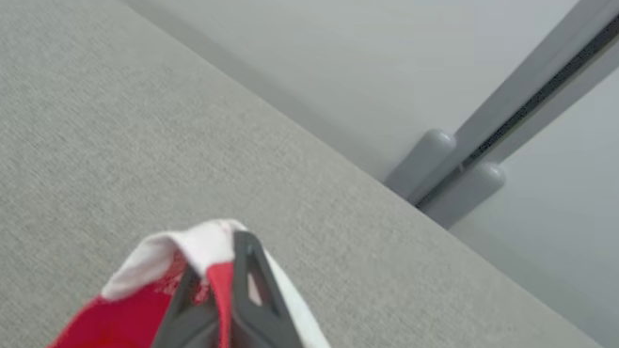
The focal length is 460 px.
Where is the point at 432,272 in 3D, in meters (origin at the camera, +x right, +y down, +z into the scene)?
(0.084, 0.069, 0.332)

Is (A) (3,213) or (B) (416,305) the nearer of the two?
(A) (3,213)

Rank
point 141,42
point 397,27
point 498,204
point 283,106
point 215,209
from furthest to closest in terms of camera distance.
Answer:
1. point 283,106
2. point 498,204
3. point 397,27
4. point 141,42
5. point 215,209

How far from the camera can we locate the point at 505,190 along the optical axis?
60.7cm

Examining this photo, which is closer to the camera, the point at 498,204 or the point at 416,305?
the point at 416,305

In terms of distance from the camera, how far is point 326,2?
578 millimetres

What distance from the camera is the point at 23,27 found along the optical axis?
0.33 m

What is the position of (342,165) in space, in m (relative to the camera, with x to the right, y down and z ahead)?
(0.025, -0.007, 0.370)

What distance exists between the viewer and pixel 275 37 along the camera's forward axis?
64.8 centimetres

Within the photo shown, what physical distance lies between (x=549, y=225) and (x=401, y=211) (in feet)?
1.07

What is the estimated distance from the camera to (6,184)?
0.25m

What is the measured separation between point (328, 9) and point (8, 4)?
35.9cm

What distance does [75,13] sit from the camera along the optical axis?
36.6cm

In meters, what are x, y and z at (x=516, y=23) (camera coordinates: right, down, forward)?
(0.196, -0.143, 0.489)

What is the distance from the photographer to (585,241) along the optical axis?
1.920 ft

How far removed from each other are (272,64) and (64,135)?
0.43 m

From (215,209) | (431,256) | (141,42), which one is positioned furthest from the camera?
(141,42)

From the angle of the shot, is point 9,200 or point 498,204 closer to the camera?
point 9,200

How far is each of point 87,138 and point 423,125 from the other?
0.43 meters

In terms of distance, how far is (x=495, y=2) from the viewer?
0.49 m

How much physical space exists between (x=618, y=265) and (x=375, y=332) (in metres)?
0.43

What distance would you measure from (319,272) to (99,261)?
0.14 metres

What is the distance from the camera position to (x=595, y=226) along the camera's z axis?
56.7cm
